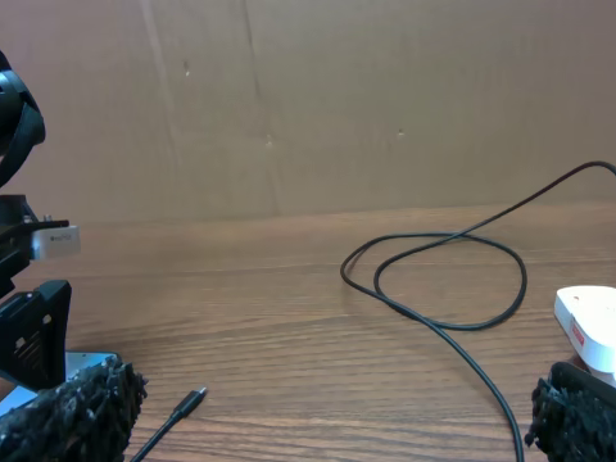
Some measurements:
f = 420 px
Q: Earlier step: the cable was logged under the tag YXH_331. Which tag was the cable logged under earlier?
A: YXH_331
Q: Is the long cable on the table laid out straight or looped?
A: It is looped.
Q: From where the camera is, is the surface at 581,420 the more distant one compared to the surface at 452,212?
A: No.
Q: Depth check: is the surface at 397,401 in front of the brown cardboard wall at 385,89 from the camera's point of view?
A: Yes.
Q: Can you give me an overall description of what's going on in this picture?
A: A wooden tabletop with visible grain stands in front of a plain tan backdrop, with cables lying on it and a white object at the right edge. Dark, crinkled-looking gripper tips show at the bottom corners. Part of a black mechanical device is visible on the left.
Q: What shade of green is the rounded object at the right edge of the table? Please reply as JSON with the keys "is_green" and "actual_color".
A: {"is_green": false, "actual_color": "white"}
